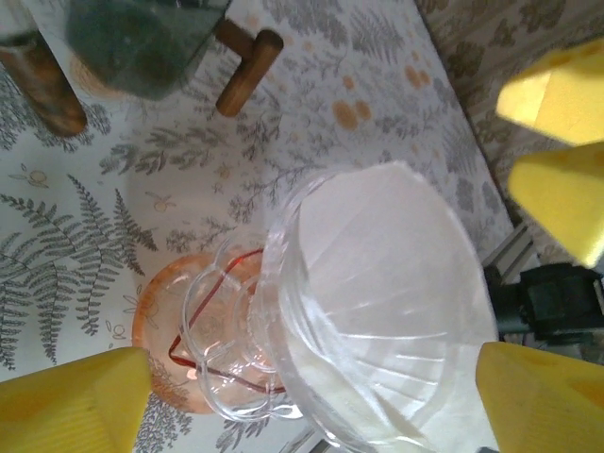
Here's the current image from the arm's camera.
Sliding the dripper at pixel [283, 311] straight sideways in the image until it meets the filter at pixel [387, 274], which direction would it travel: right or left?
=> right
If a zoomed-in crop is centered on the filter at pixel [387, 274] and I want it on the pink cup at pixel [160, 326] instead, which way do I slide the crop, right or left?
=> left
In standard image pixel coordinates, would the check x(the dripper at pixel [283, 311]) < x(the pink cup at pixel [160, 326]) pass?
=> no
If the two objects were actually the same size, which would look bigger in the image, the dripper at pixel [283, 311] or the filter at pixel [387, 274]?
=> the dripper
